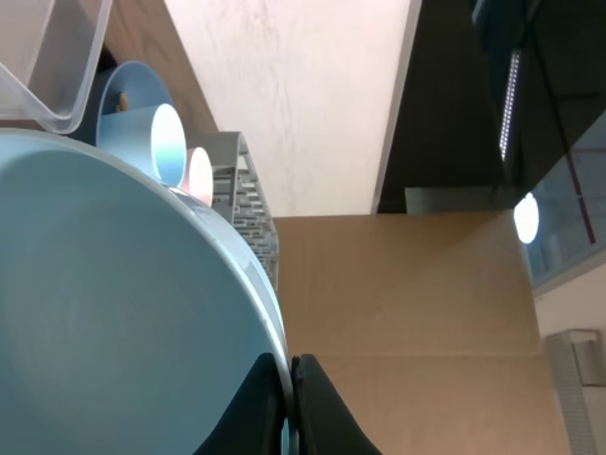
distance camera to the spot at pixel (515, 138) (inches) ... 42.1
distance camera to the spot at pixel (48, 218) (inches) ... 4.5
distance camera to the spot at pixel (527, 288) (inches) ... 46.3
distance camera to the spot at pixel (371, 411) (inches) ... 42.3
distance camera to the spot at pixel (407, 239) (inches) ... 49.3
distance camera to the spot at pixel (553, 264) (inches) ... 107.2
